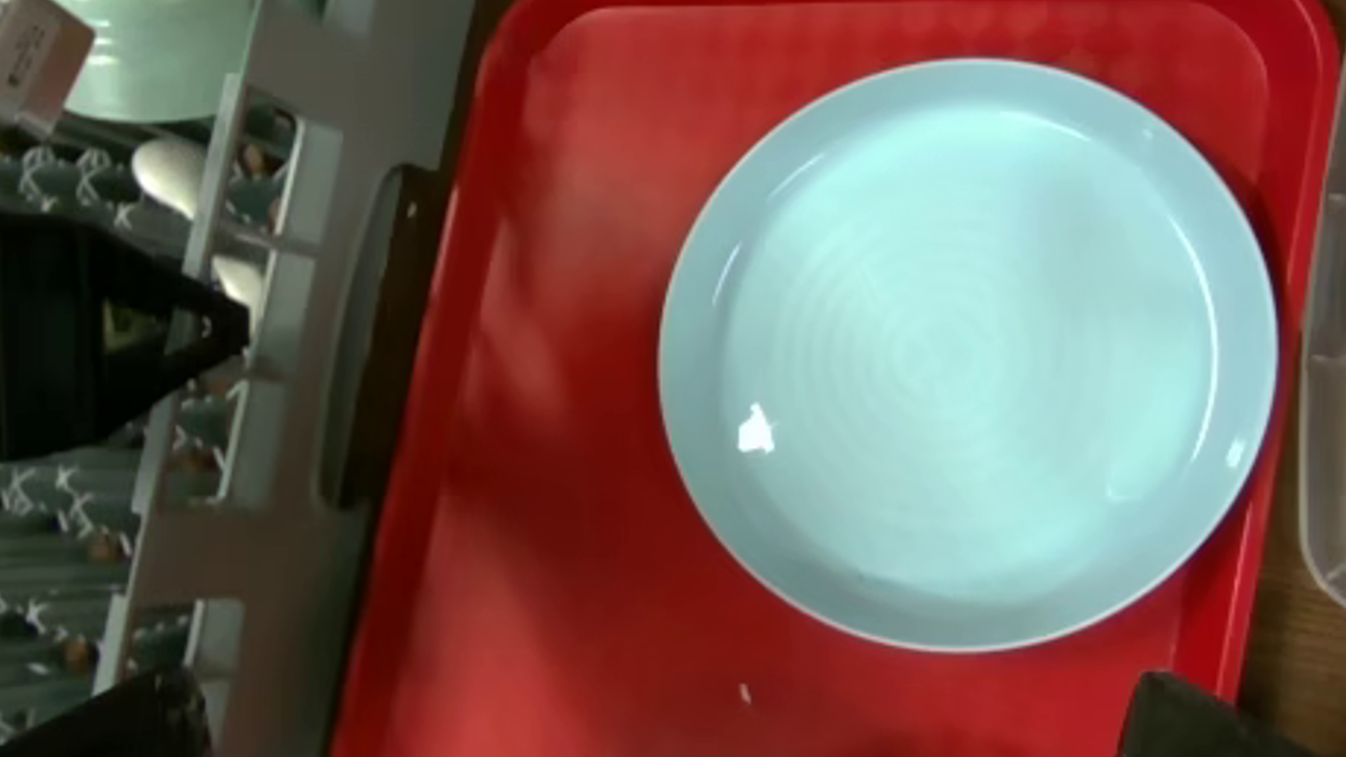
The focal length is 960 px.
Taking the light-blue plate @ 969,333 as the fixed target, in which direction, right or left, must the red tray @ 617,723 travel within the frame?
right
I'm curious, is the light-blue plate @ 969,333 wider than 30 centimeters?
no
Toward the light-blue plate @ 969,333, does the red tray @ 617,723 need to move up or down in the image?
up
